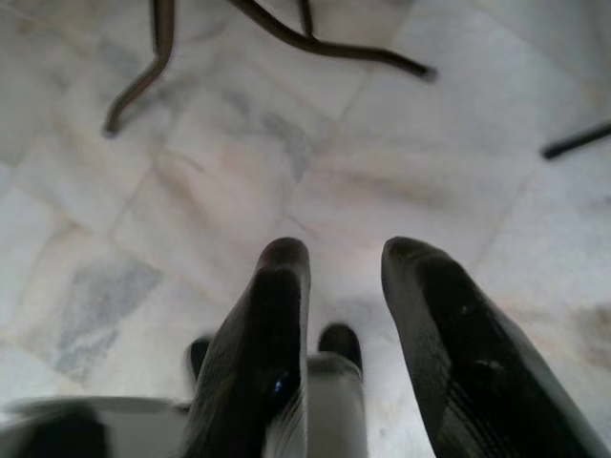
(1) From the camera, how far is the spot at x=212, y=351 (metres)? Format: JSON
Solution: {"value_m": 0.068}
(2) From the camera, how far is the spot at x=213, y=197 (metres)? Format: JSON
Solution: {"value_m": 0.694}
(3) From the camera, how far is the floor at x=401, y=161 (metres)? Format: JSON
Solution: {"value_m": 0.651}
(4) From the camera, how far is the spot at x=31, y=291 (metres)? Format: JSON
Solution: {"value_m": 0.725}
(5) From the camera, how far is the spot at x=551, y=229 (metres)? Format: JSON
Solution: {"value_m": 0.606}
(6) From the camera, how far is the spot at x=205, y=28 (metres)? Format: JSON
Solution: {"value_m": 0.799}
